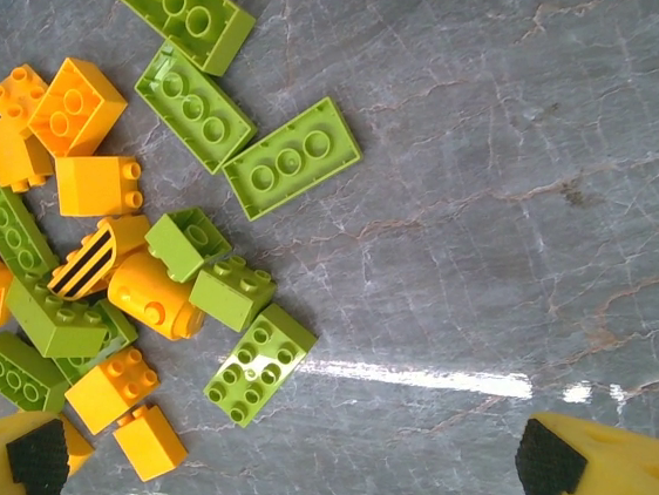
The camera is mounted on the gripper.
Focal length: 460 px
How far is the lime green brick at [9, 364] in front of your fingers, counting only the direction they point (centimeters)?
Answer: approximately 18.2 cm
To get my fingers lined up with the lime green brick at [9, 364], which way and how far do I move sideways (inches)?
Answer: left: 7.6 in
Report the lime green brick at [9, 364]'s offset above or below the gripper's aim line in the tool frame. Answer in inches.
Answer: down: 5.1 in
